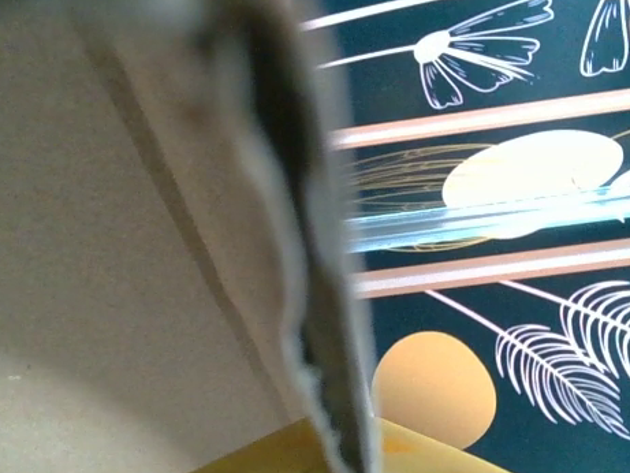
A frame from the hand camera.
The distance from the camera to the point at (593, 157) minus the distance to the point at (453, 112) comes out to 4.7 inches.
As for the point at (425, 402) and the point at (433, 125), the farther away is the point at (425, 402).
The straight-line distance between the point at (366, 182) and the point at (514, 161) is 7.8 inches.
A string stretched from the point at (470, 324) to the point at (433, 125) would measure 13.1 inches.
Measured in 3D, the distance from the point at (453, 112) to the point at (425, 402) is 16.3 inches.
